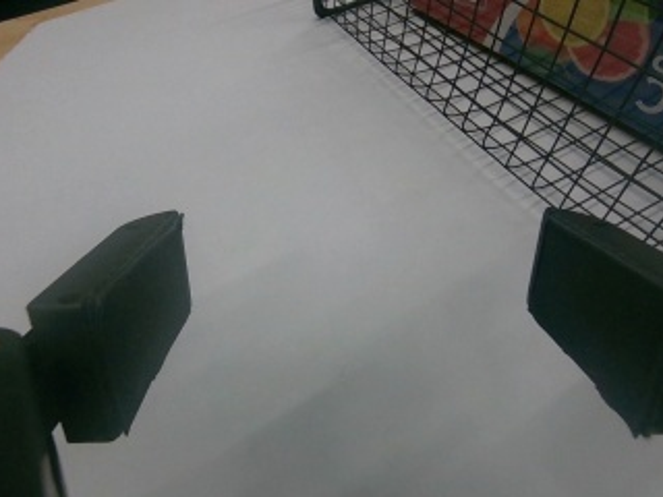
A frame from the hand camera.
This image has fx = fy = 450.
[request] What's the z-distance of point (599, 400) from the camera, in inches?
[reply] Point (599, 400) sits about 4.7 inches away.
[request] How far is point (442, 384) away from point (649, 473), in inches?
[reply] They're about 2.1 inches apart.
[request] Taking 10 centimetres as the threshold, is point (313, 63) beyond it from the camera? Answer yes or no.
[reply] yes
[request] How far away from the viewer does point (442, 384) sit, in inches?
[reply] About 5.0 inches.
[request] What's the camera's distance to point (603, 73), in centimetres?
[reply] About 19.4 centimetres from the camera.
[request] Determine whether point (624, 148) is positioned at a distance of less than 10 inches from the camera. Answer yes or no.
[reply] yes
